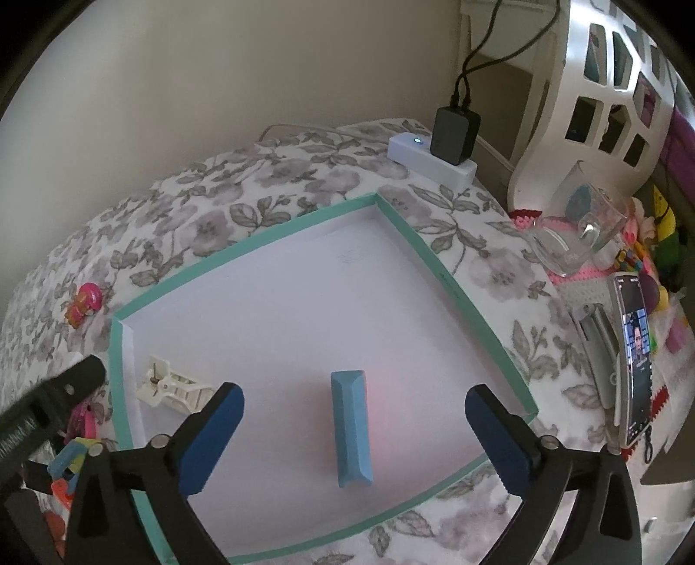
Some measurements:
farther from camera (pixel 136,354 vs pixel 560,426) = pixel 136,354
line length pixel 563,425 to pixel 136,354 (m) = 0.391
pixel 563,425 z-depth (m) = 0.153
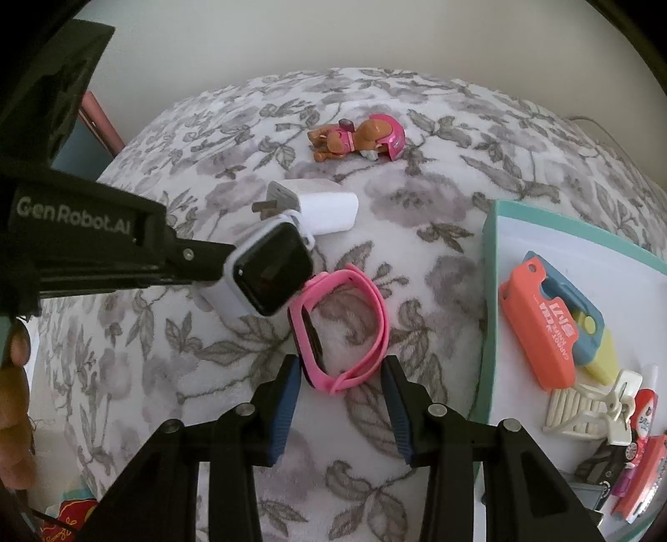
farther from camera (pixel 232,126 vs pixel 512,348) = pixel 232,126
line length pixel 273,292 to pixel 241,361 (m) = 0.065
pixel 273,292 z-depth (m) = 0.103
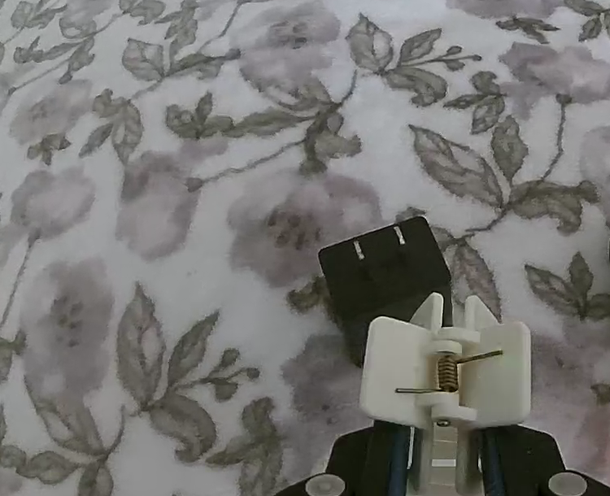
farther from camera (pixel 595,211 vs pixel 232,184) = pixel 232,184
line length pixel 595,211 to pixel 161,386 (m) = 0.210
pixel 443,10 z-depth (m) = 0.272
